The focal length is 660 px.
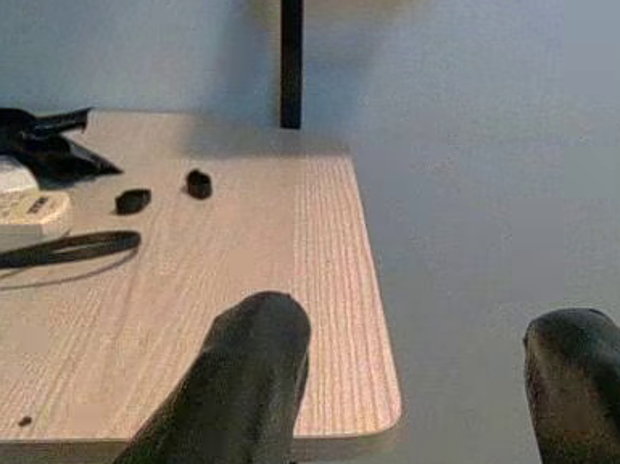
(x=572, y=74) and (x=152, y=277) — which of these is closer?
(x=152, y=277)

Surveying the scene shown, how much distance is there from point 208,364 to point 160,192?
0.43 metres

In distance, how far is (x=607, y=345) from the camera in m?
0.08

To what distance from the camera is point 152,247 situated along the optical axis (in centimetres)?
40.5

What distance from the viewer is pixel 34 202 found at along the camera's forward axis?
41.1 centimetres

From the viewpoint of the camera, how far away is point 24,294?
1.142ft

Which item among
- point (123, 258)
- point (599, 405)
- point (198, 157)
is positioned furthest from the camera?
point (198, 157)

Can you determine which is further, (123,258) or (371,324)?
(123,258)

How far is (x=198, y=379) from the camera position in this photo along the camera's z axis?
2.89 inches

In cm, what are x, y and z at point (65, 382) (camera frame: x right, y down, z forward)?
(-10.2, 6.3, 27.9)

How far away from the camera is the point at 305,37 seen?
651mm

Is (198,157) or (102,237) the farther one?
(198,157)

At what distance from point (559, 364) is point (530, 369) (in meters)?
0.02

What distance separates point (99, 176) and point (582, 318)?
0.48m

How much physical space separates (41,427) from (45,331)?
0.07 meters

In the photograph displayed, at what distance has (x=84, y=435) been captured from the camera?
9.88 inches

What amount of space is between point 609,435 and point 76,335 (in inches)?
11.17

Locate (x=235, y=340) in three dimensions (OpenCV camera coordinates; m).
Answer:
(-0.009, 0.013, 0.081)

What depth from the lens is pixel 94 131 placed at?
622 mm

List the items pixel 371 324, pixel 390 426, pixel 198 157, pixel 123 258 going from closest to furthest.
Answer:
pixel 390 426
pixel 371 324
pixel 123 258
pixel 198 157

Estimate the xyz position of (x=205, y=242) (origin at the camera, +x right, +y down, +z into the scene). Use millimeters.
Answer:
(-64, 7, 412)

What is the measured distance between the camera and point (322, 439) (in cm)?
25.3
